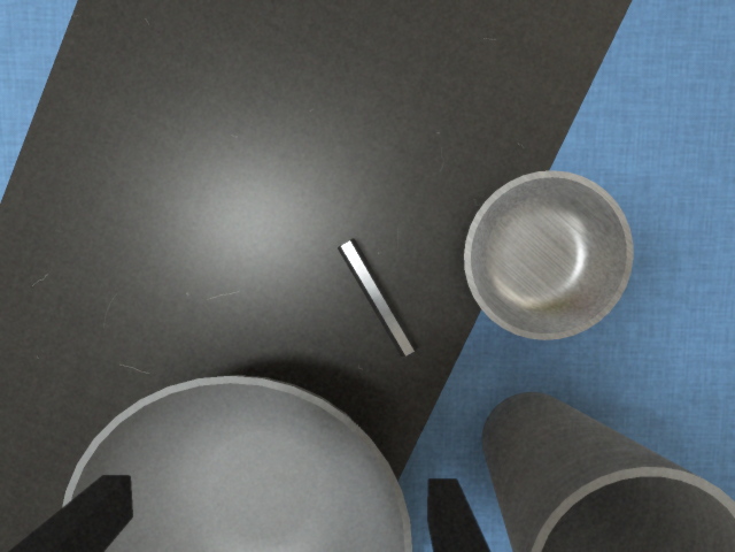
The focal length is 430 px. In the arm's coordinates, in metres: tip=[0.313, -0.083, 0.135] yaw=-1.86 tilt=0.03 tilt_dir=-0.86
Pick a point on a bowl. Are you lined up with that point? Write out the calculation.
Bowl: pixel (247, 473)
Going straight down, the gripper lands at: (329, 351)
Gap right in the picture ≈ -0.042 m
Gap up in the picture ≈ -0.063 m
Picture right, in the arm's axes = (cos(yaw), sin(yaw)) = (cos(-1.86), sin(-1.86)) = (-0.285, -0.958)
Picture up, in the arm's axes = (-sin(yaw), cos(yaw)) = (0.958, -0.285)
Move = gap right * picture right + gap up * picture up = -0.042 * (-0.285, -0.958) + (-0.063) * (0.958, -0.285) = (-0.048, 0.058) m
Target = tip + move = (0.313, -0.083) + (-0.048, 0.058) = (0.265, -0.025) m
Length of the move = sqrt((-0.048)^2 + 0.058^2) = 0.075 m
Lined up (within 0.02 m)? 0.075 >= 0.02, so no
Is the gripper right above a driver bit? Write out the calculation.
Driver bit: pixel (378, 298)
Going straight down, the gripper lands at: (329, 351)
Gap right in the picture ≈ 0.025 m
Gap up in the picture ≈ 0.028 m
Picture right, in the arm's axes = (cos(yaw), sin(yaw)) = (cos(-1.86), sin(-1.86)) = (-0.285, -0.958)
Picture up, in the arm's axes = (-sin(yaw), cos(yaw)) = (0.958, -0.285)
Move = gap right * picture right + gap up * picture up = 0.025 * (-0.285, -0.958) + 0.028 * (0.958, -0.285) = (0.020, -0.032) m
Target = tip + move = (0.313, -0.083) + (0.020, -0.032) = (0.333, -0.115) m
Length of the move = sqrt(0.020^2 + (-0.032)^2) = 0.038 m
Lined up (within 0.02 m)? 0.038 >= 0.02, so no
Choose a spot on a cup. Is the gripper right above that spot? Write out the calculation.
Cup: pixel (585, 458)
Going straight down, the gripper lands at: (329, 351)
Gap right in the picture ≈ 0.091 m
Gap up in the picture ≈ -0.015 m
Picture right, in the arm's axes = (cos(yaw), sin(yaw)) = (cos(-1.86), sin(-1.86)) = (-0.285, -0.958)
Picture up, in the arm's axes = (-sin(yaw), cos(yaw)) = (0.958, -0.285)
Move = gap right * picture right + gap up * picture up = 0.091 * (-0.285, -0.958) + (-0.015) * (0.958, -0.285) = (-0.040, -0.083) m
Target = tip + move = (0.313, -0.083) + (-0.040, -0.083) = (0.273, -0.166) m
Length of the move = sqrt((-0.040)^2 + (-0.083)^2) = 0.092 m
Lined up (within 0.02 m)? 0.092 >= 0.02, so no
